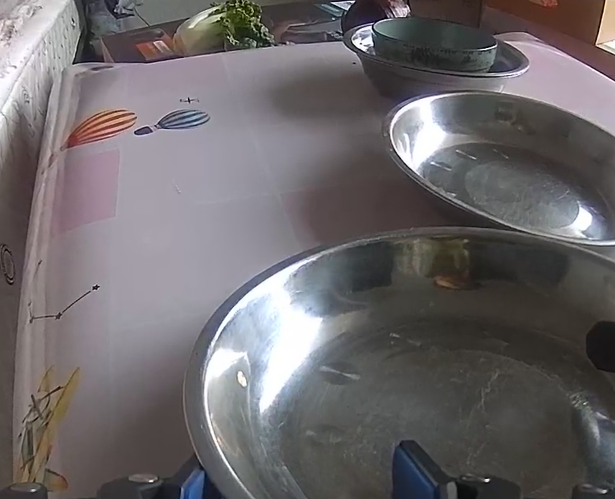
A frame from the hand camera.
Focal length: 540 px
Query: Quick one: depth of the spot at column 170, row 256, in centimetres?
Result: about 29.0cm
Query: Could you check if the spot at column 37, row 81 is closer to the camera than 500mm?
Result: no
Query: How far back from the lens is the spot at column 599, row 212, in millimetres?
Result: about 324mm
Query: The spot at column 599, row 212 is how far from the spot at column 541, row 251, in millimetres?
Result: about 157mm
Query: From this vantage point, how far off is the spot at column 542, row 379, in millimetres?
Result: about 186mm
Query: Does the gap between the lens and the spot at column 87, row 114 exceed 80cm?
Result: no
